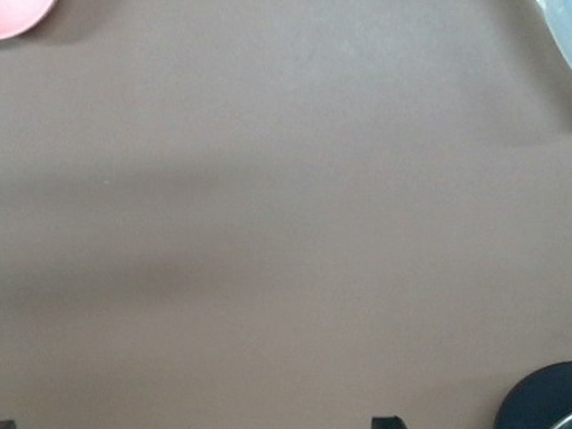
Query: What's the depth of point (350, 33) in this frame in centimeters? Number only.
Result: 55.0
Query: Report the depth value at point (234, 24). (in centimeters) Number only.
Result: 54.4
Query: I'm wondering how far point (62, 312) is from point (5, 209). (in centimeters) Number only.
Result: 11.7
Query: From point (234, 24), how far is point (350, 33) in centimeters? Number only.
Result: 10.6
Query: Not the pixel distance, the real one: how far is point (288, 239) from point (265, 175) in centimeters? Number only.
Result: 6.6
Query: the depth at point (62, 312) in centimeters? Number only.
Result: 58.9
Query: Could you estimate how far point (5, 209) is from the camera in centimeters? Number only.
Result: 56.8
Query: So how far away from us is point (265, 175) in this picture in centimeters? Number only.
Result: 57.2
